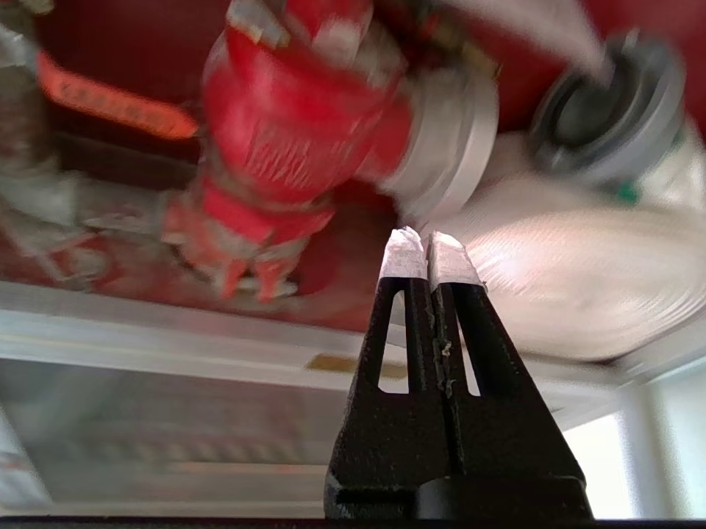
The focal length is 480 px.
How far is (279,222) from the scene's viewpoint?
12.46 inches

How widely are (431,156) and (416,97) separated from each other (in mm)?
35

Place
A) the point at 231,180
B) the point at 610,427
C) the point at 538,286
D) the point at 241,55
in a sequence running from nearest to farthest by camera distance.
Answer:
the point at 241,55, the point at 231,180, the point at 538,286, the point at 610,427

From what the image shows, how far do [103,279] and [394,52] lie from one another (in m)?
0.252

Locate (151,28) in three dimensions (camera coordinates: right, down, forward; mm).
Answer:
(-137, -161, 337)

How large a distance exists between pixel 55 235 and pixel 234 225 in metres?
0.140

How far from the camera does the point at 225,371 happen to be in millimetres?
399

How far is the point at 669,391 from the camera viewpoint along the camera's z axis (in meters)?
0.438

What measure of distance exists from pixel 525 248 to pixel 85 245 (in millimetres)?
322

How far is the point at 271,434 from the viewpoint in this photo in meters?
0.611

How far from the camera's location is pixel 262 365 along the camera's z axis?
0.396 metres

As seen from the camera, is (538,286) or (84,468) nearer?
(538,286)

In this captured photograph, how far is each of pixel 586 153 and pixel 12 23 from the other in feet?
1.073

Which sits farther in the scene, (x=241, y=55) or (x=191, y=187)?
(x=191, y=187)

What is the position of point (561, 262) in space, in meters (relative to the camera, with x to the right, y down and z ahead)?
(0.163, -0.001, 0.365)

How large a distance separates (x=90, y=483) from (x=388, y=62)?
795mm

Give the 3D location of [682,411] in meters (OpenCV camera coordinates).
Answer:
(0.305, 0.137, 0.422)

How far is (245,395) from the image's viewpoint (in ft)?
1.603

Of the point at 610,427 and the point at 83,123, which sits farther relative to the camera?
the point at 610,427

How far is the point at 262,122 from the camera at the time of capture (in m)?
0.249

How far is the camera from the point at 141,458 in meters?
0.659

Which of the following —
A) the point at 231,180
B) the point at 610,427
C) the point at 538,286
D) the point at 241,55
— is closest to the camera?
the point at 241,55

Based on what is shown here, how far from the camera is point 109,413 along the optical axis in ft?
1.685
